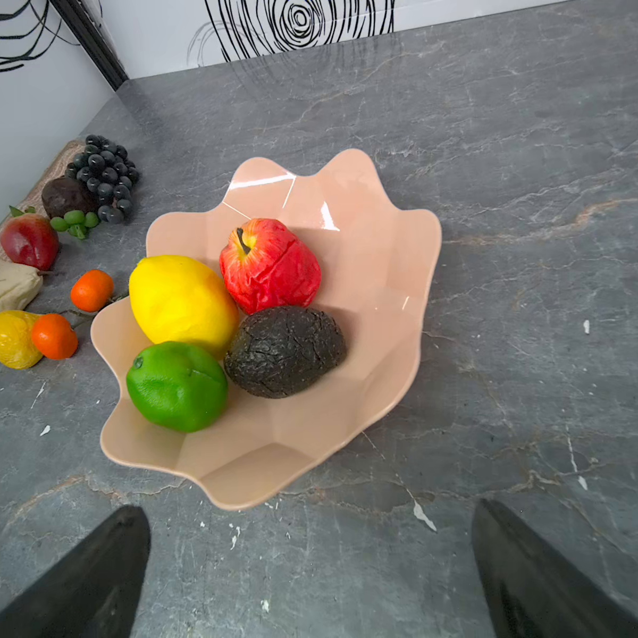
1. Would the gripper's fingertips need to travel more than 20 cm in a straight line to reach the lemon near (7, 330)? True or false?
true
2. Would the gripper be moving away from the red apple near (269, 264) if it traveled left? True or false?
false
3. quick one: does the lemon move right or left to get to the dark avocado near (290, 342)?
right
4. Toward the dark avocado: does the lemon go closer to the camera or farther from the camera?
closer
